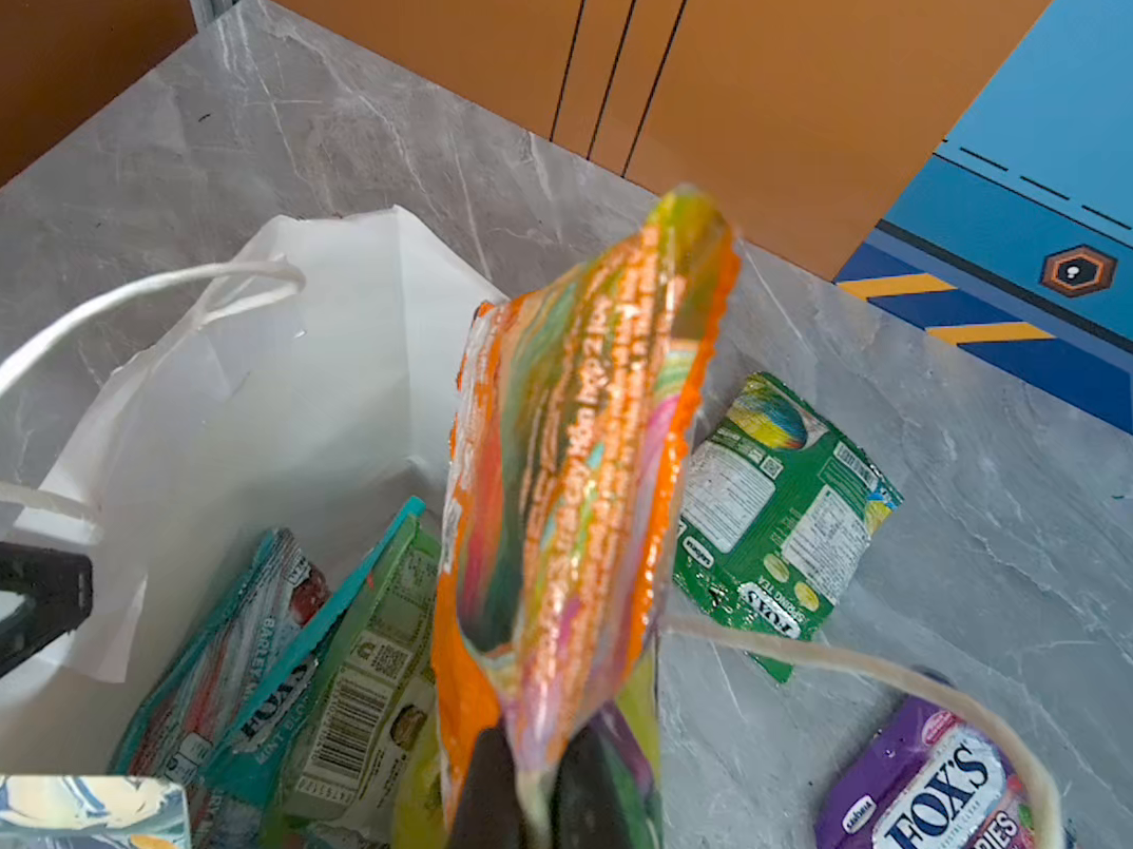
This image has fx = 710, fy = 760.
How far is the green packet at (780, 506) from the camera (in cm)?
48.6
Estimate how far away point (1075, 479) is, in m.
0.563
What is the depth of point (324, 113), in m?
0.622
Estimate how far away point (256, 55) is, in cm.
64.4
